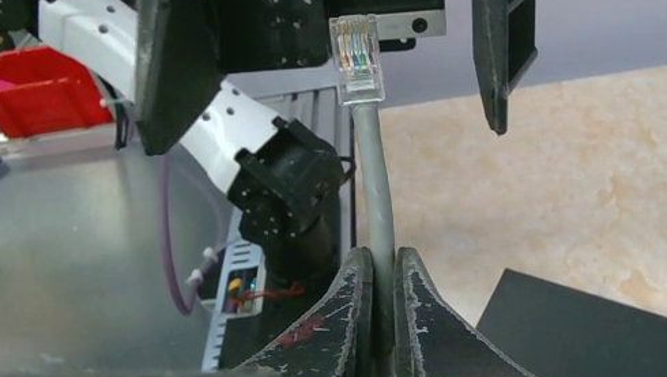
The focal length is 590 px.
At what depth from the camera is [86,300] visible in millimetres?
603

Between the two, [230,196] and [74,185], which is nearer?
[230,196]

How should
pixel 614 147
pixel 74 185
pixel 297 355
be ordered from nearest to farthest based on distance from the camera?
pixel 297 355 < pixel 614 147 < pixel 74 185

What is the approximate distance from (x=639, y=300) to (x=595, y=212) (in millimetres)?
105

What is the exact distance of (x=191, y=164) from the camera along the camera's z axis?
29.13 inches

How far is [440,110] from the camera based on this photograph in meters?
0.719

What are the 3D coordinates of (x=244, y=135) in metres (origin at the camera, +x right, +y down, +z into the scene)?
(-0.068, -0.041, 0.470)

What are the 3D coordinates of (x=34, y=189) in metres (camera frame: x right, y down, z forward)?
(-0.361, 0.001, 0.762)

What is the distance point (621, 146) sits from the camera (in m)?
0.604

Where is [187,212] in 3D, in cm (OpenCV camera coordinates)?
(-15.9, 2.7, 67.2)

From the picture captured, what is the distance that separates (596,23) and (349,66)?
27.31 inches

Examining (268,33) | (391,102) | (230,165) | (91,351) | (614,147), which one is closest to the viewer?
(268,33)

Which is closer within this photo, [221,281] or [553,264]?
[553,264]

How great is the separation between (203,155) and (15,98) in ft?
1.537

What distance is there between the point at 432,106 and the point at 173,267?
1.164 ft

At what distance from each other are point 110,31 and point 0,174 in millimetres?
437

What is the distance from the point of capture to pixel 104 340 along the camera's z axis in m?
0.559

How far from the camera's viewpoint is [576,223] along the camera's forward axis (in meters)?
0.541

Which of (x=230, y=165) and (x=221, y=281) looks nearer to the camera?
(x=230, y=165)

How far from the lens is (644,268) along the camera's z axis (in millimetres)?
487

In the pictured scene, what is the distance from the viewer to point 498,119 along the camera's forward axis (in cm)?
14.8

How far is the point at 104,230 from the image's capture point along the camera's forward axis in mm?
679

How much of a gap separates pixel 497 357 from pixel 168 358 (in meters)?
0.493
